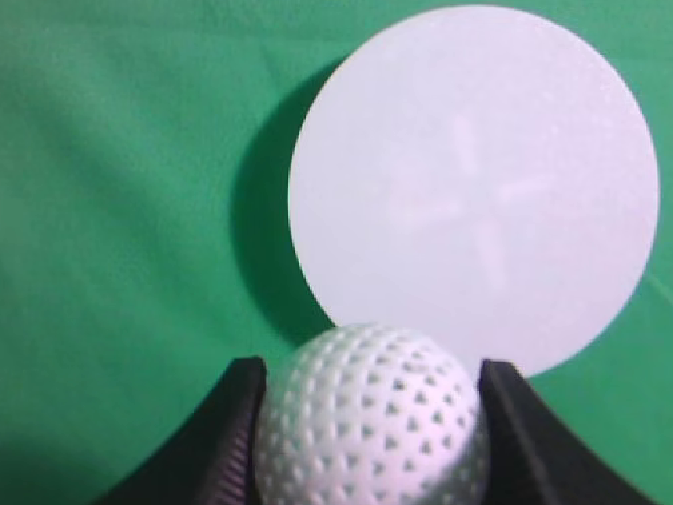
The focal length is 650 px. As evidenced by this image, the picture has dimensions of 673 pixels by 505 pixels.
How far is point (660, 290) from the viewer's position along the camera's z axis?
8.13 inches

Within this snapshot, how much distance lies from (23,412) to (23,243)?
58 millimetres

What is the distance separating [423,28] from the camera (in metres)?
0.199

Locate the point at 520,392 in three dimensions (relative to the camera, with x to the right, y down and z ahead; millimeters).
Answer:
(29, 22, 104)

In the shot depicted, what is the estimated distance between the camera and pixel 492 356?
209 millimetres

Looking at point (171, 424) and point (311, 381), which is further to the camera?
point (171, 424)

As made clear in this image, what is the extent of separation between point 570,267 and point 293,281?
0.296ft

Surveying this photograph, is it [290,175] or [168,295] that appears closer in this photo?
[290,175]

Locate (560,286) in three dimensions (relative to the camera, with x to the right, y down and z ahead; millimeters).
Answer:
(71, 11, 206)

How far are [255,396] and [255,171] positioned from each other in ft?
0.421

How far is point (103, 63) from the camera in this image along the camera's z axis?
8.88 inches

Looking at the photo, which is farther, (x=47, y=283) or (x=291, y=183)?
(x=47, y=283)

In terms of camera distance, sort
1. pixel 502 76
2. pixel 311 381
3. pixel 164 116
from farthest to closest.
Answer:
pixel 164 116 > pixel 502 76 > pixel 311 381

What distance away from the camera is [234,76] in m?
0.220

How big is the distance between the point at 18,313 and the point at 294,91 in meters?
0.121

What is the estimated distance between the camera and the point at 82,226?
0.229m

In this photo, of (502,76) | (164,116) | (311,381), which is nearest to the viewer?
(311,381)

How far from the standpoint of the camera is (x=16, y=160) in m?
0.231

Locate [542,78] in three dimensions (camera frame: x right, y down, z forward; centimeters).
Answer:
(6.4, -5.4, 20.1)

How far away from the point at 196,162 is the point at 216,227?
2.3cm

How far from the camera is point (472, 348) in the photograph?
209mm

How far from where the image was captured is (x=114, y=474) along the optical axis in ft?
0.757

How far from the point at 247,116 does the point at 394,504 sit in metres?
0.156
